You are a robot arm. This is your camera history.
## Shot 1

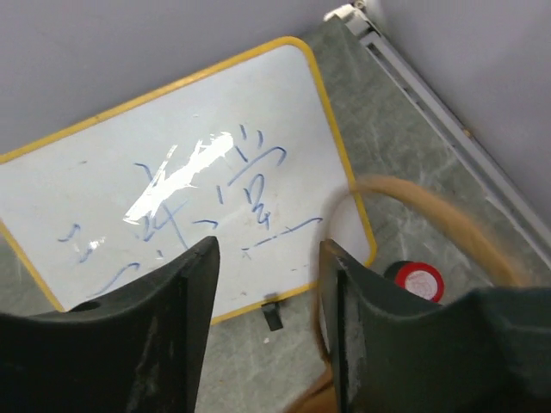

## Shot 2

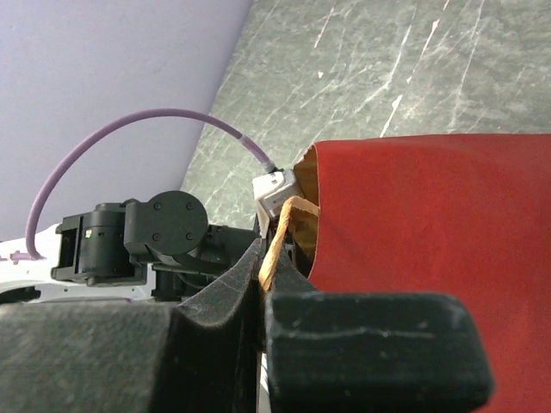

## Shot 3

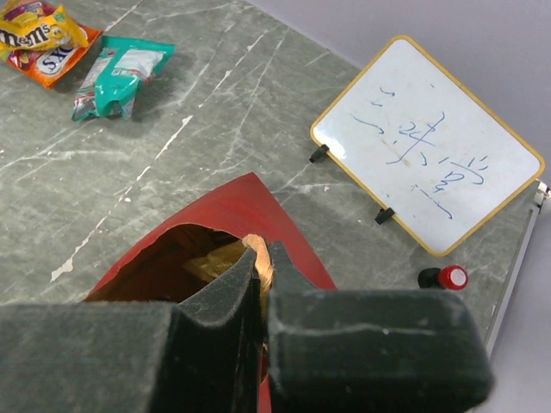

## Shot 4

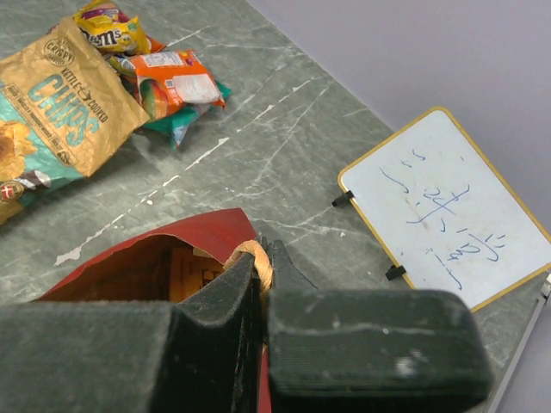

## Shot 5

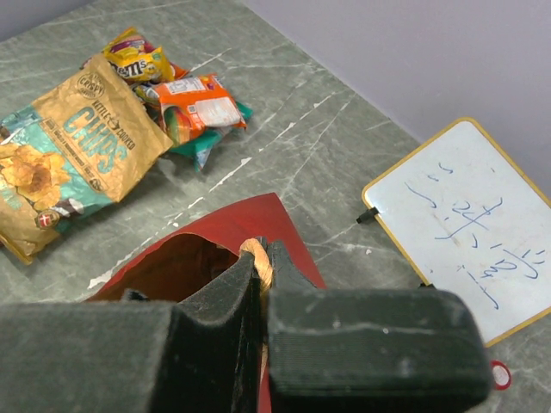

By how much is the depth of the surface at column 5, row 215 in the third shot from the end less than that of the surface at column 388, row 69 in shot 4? 13.4 cm
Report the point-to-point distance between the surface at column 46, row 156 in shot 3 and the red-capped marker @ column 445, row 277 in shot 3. 62.8 cm
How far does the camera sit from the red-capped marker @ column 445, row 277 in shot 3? 48.4 cm
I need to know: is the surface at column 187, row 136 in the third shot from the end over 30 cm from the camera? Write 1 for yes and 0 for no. 1
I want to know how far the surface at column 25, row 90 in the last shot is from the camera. 60.1 cm
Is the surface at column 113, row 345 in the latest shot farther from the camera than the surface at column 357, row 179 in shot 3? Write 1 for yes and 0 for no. 0
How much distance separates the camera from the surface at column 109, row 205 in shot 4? 50.6 cm
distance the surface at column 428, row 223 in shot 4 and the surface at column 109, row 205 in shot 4 49.4 cm
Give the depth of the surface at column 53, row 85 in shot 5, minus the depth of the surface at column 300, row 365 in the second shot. 58.3 cm
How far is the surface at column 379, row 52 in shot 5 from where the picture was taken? 61.7 cm
